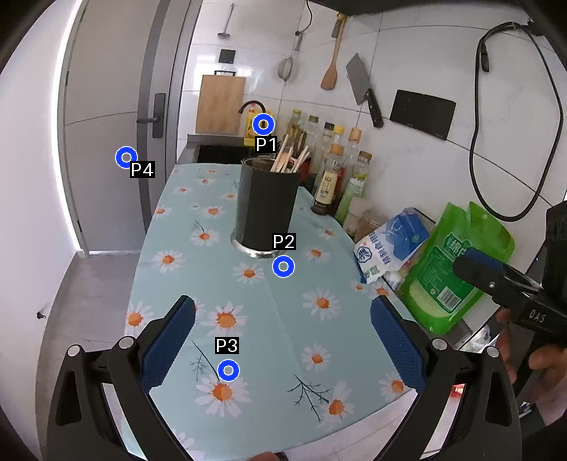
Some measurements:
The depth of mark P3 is 22.2 cm.
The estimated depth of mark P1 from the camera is 107.8 cm.
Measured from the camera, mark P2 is 40.3 cm away.
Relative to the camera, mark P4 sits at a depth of 105.1 cm.
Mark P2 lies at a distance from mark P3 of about 22.0 cm.
